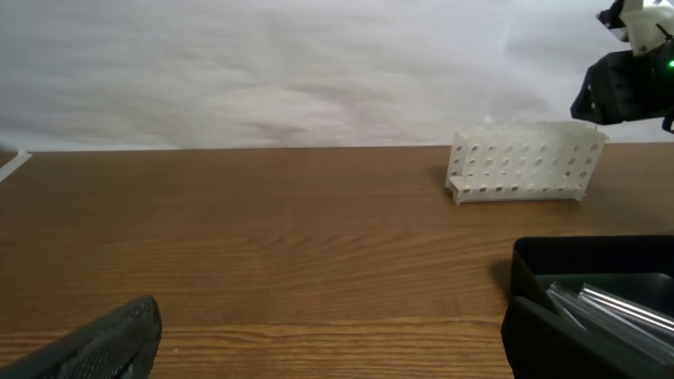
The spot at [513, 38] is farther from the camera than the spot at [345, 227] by 0.134 m.
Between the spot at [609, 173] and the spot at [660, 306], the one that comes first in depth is the spot at [660, 306].
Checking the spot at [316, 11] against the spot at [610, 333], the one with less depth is the spot at [610, 333].
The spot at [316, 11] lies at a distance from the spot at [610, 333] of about 0.518 m.
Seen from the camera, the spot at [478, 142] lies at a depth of 0.438 m.
